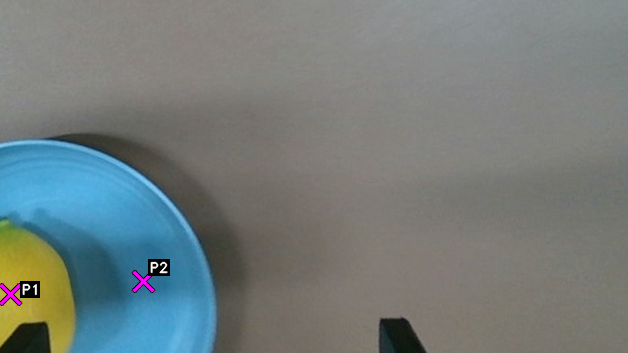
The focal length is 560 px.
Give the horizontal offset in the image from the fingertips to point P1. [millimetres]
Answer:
left by 116
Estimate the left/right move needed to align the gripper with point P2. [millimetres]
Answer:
left by 53
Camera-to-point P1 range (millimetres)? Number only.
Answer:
293
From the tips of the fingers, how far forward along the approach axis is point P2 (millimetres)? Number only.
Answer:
164
